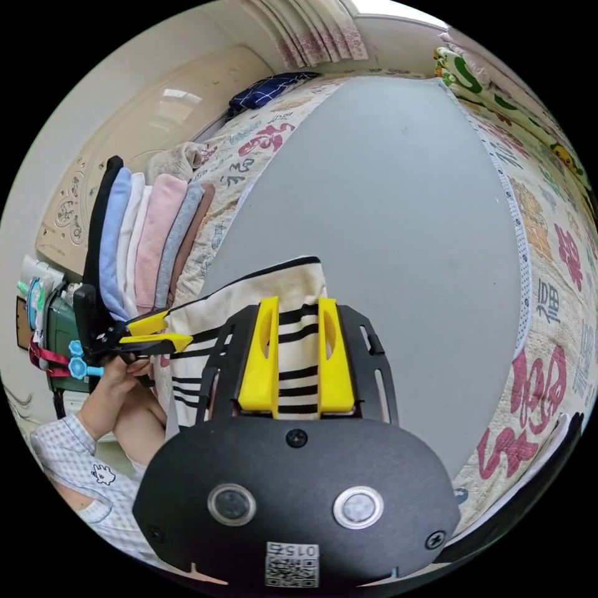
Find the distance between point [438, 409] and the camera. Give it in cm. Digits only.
12.1
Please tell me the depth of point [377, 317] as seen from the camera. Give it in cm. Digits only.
17.1
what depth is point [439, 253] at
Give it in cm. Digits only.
16.2
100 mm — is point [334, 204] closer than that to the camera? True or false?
false
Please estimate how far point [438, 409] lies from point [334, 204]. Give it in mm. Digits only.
286
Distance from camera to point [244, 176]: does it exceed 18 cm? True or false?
true
